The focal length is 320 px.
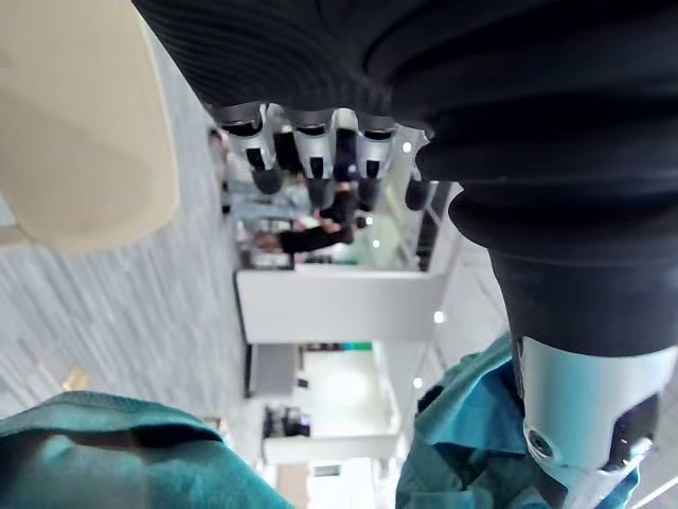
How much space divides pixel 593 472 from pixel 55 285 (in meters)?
1.507

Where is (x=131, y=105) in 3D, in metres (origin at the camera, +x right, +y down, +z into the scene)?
(-0.246, -0.181, 0.366)

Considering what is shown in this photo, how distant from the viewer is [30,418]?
0.152m

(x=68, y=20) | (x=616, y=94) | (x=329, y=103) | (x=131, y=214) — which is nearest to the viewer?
(x=616, y=94)

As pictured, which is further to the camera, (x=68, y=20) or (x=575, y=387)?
(x=68, y=20)

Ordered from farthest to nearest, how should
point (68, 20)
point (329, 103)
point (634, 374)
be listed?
point (68, 20), point (329, 103), point (634, 374)

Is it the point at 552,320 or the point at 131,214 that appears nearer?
the point at 552,320

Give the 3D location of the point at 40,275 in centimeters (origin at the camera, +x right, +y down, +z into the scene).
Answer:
(-101.9, 3.4, 106.4)

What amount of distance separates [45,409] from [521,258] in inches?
8.71

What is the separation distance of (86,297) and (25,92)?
4.077 ft

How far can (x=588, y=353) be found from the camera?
6.5 cm

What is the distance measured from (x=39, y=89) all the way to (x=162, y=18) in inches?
15.37

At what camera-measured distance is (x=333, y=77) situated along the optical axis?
3.17 inches

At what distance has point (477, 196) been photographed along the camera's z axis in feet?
0.220

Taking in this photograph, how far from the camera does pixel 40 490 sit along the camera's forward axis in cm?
13.7

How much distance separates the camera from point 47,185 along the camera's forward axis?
36.4 cm

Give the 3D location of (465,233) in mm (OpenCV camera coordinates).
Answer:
(27, -7, 74)

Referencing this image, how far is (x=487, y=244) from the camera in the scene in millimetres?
67

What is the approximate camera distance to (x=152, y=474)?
153 mm

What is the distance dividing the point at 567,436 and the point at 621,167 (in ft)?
0.230

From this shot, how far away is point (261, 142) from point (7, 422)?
7.00 inches

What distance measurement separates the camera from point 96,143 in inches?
14.43

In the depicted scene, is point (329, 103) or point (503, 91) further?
point (329, 103)
